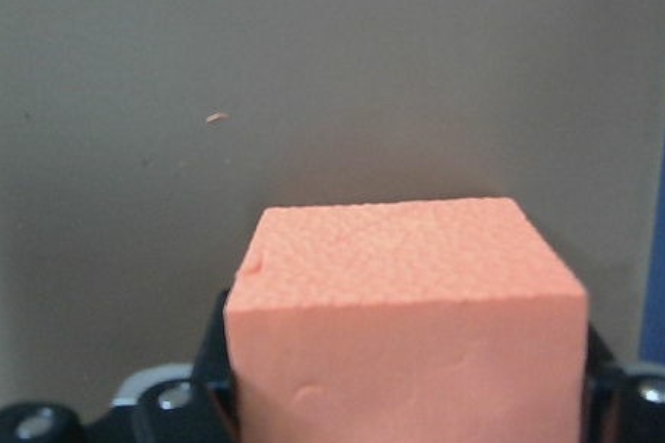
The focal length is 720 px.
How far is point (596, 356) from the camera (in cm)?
12.5
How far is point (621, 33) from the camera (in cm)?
16.0
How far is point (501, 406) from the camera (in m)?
0.117
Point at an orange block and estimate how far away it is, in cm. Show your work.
Location: (407, 339)
Endpoints: (231, 361), (582, 361)
Apparent span = 582 - 231 = 351 px
Actual span ≈ 5.7 cm
Distance = focal length * actual span / apparent span = 720 * 5.7 / 351 = 11.7 cm
